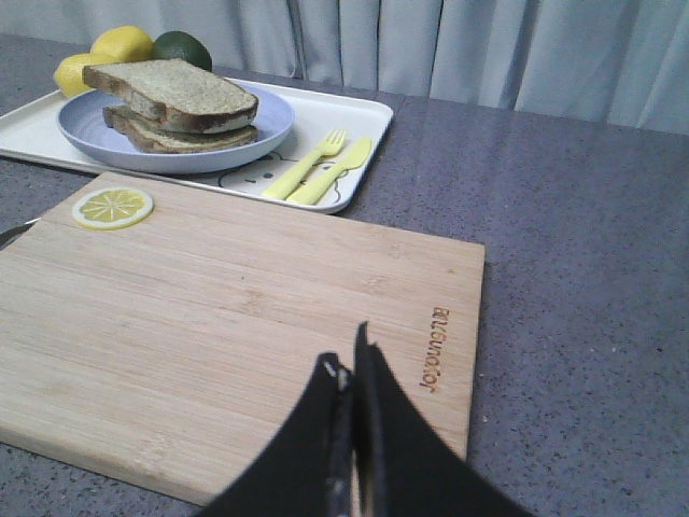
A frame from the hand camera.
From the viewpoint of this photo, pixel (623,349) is 35.1 centimetres away.
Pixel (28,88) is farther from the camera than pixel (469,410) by 36.1 centimetres.
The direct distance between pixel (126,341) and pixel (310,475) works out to 26.8 centimetres.
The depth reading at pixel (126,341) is 30.8 centimetres.
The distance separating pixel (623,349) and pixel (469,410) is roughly 13.7 centimetres.
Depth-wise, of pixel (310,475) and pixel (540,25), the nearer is pixel (310,475).
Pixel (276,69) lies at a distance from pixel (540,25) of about 35.3 centimetres.
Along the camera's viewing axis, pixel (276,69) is 76.0 centimetres out.
